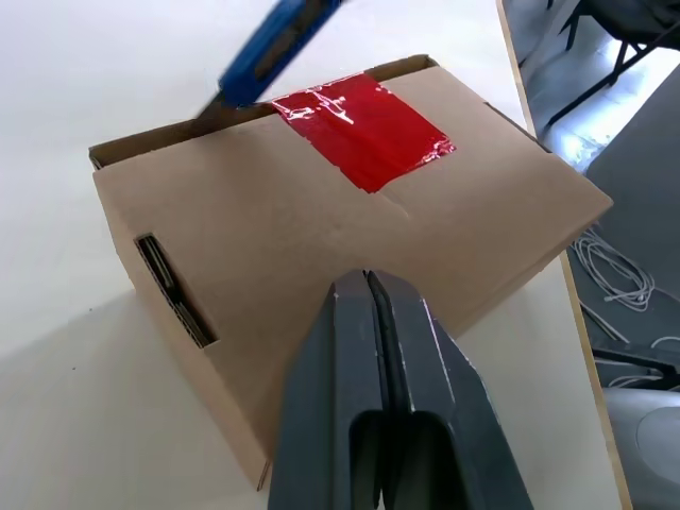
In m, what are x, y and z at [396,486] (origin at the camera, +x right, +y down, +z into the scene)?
(0.009, 0.035, 0.063)

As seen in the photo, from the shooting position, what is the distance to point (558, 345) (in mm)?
194

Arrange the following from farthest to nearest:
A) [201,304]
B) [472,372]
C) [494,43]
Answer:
[494,43] → [201,304] → [472,372]

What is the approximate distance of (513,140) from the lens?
0.154 meters

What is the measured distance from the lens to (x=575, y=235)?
0.133m

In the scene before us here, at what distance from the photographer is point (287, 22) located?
0.114 metres

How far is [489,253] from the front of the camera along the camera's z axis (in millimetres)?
119

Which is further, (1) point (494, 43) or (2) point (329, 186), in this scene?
(1) point (494, 43)

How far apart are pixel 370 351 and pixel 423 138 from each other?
10.1cm

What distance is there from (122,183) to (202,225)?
0.081ft

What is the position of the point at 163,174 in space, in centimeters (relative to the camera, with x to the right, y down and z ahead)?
(-4.7, -2.2, 11.1)

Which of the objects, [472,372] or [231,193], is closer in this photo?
[472,372]

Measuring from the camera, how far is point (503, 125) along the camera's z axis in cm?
15.9

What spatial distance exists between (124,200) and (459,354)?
0.087m

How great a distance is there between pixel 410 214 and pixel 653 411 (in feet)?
1.113

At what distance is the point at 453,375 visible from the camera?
62mm

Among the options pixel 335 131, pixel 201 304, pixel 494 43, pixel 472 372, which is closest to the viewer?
pixel 472 372

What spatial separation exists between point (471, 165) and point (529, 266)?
41 mm

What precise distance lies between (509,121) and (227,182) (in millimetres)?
116

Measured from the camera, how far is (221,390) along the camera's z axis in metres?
0.084

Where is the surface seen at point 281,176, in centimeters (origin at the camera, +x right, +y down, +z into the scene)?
(-1.6, -2.3, 11.8)

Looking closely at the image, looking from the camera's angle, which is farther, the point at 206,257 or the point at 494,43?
the point at 494,43

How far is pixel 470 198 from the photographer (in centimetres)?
13.1
